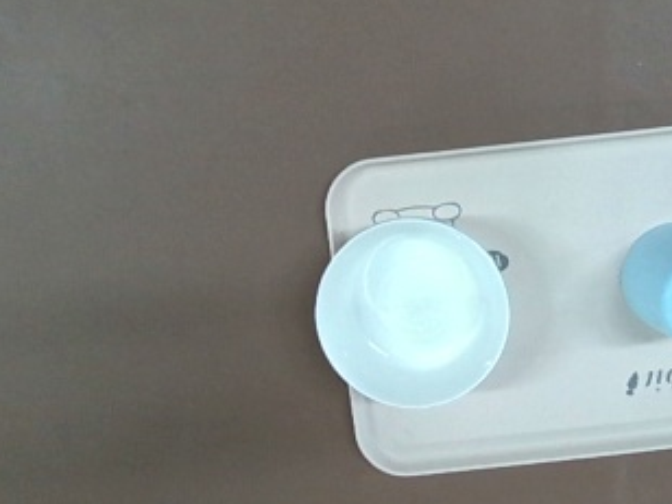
Compute the norm of the vector from the spot at (291, 27) to the spot at (513, 164). Answer in centimeters. -> Approx. 17 centimeters
Distance of the spot at (291, 27) from the lens? Answer in centimeters. -> Approx. 56 centimeters
Can you tell how far the spot at (249, 110) is from the camera? Answer in centimeters. -> Approx. 57 centimeters
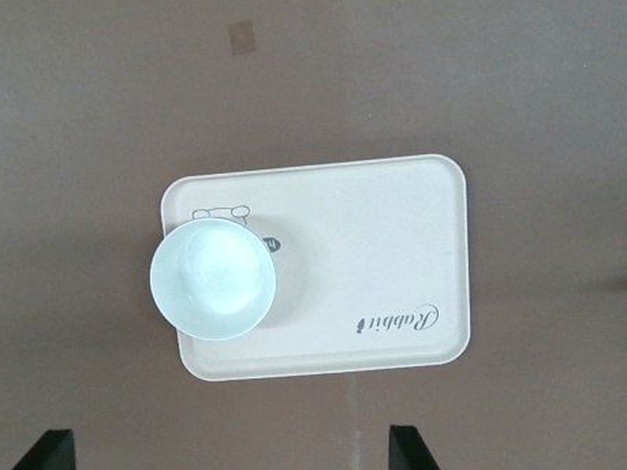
Compute the norm of the vector from the spot at (537, 264) to the spot at (567, 197). Answer in centimeters. -> Approx. 7 centimeters
Distance of the spot at (537, 264) from the lens? Answer in centimeters. -> Approx. 56 centimeters
Can you tell how far the spot at (374, 451) is from the camera? Answer in centimeters. -> Approx. 59 centimeters
